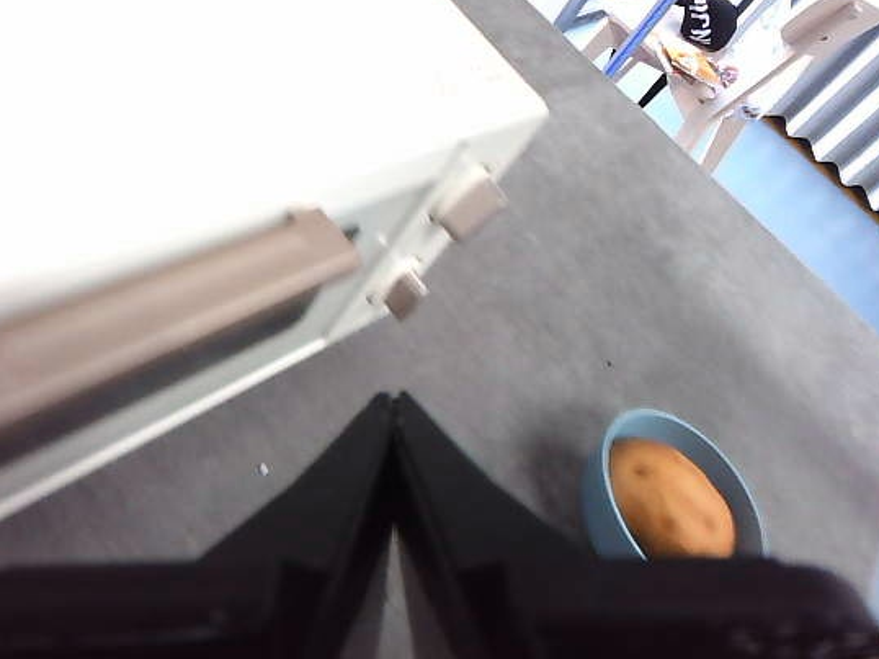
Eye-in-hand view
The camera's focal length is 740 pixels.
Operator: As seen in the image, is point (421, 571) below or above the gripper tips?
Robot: Below
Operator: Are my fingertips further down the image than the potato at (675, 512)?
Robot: Nope
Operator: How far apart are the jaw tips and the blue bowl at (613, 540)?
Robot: Approximately 350mm
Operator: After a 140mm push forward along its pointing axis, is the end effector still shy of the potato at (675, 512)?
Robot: Yep
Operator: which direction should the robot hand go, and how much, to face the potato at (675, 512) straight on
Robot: Right: 167mm and down: 220mm
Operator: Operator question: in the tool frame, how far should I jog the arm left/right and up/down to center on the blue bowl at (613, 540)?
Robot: Right: 126mm and down: 224mm
